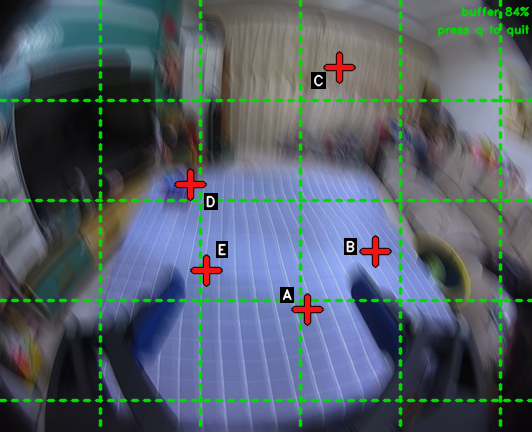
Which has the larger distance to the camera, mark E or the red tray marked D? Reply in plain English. the red tray marked D
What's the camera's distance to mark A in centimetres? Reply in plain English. 25.7 cm from the camera.
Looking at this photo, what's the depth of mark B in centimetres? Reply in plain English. It's about 36.3 cm away.
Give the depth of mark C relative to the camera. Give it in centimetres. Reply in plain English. 206.7 cm.
